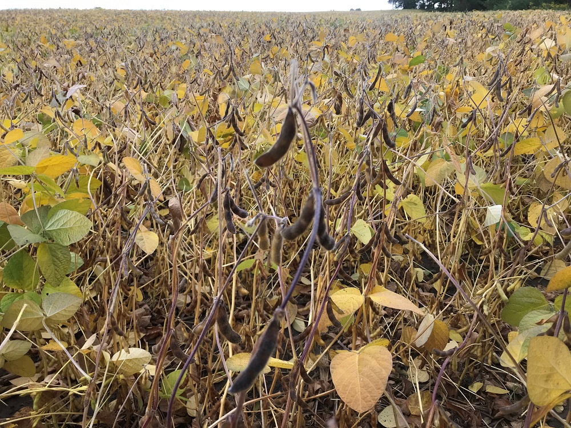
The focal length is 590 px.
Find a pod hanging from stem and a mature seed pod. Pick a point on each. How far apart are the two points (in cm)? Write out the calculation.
Pod hanging from stem: at (280, 142), depth: about 35.8 cm
Mature seed pod: at (259, 355), depth: about 33.0 cm
Offset in the image plane: about 12.3 cm
Depth offset = 35.8 - 33.0 = 2.8 cm
Total distance = sqrt(offset in the image plane^2 + depth offset^2) = sqrt(12.3^2 + 2.8^2) = 12.6 cm
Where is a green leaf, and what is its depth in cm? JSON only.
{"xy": [67, 226], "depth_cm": 71.5}
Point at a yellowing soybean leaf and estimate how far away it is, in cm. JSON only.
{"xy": [361, 376], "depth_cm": 55.0}
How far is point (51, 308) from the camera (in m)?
0.67
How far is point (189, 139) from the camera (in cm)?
97.6
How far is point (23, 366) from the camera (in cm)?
71.3
